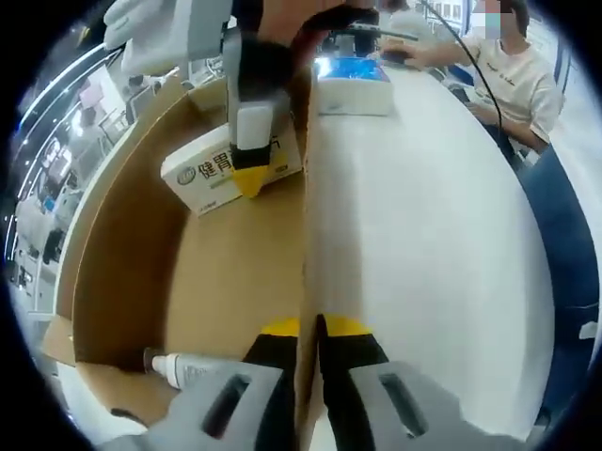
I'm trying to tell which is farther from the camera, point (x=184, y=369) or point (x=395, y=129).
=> point (x=395, y=129)
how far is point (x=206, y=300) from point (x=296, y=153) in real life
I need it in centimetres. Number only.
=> 14.6
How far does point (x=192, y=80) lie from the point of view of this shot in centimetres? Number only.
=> 189.4
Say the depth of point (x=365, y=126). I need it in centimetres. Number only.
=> 21.8
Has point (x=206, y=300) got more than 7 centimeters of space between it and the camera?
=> Yes.
